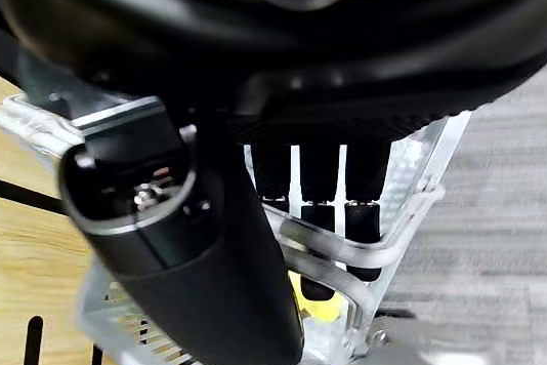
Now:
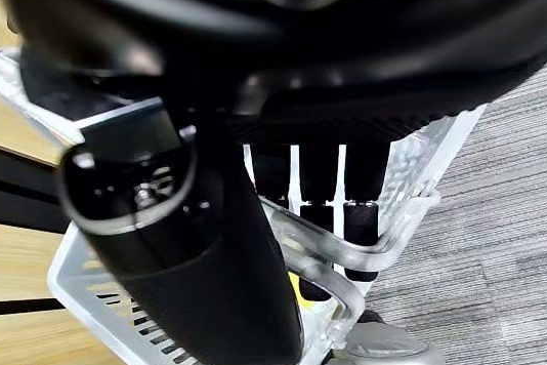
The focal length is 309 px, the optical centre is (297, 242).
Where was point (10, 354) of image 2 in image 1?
hidden
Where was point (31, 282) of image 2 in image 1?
hidden
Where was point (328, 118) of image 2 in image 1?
on the gripper
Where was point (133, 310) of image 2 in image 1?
hidden
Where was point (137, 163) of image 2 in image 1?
on the gripper
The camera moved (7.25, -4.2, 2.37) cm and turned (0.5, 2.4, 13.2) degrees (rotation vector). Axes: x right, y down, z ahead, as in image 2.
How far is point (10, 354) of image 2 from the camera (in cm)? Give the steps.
Match in image 1: hidden, so can't triangulate
Depth by eye ≈ 37.0 cm
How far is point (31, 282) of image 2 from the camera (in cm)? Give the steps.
Match in image 1: hidden, so can't triangulate
Depth by eye ≈ 41.6 cm
